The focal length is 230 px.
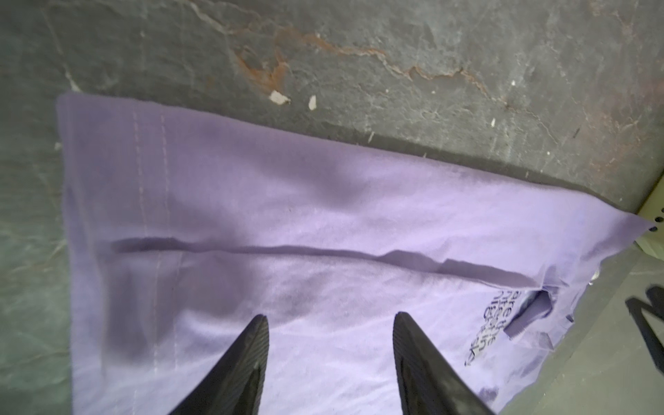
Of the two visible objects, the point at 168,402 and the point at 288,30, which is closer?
the point at 288,30

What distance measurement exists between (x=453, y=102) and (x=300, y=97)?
0.088m

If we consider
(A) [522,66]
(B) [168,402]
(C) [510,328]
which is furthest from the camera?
(C) [510,328]

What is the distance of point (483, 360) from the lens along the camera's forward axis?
10.47 inches

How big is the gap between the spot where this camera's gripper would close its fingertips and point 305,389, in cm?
8.2

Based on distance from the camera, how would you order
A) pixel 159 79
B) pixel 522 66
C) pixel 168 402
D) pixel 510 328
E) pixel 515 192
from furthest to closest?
1. pixel 510 328
2. pixel 515 192
3. pixel 522 66
4. pixel 168 402
5. pixel 159 79

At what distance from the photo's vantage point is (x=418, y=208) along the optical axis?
0.138 m

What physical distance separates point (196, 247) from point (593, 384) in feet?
2.994

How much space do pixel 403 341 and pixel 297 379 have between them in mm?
92

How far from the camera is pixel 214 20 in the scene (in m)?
0.075

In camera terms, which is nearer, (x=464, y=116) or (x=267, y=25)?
(x=267, y=25)

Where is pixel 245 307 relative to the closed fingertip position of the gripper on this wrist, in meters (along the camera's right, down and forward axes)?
(-0.040, -0.002, 0.017)

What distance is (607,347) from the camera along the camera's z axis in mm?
555

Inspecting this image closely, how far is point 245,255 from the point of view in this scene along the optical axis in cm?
10.5

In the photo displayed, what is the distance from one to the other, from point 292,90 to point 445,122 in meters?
0.090

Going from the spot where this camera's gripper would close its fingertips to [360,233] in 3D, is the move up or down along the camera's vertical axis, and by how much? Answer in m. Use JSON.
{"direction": "up", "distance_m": 0.033}

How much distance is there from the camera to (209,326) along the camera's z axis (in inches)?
4.15

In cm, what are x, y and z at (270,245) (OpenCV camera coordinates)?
(-2.9, 2.1, 11.0)

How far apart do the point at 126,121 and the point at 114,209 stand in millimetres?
29

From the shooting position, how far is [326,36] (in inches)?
3.58

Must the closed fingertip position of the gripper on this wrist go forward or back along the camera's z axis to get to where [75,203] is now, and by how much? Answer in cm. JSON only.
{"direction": "back", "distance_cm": 1.8}

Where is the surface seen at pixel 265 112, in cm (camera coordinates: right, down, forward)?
(-2.6, -3.1, 9.0)

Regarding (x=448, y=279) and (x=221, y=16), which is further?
(x=448, y=279)

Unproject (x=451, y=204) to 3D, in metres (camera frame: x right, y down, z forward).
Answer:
(0.077, 0.004, 0.149)

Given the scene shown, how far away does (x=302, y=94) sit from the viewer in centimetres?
9.4

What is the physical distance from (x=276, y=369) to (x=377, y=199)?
10.8cm

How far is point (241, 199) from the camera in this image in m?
0.097
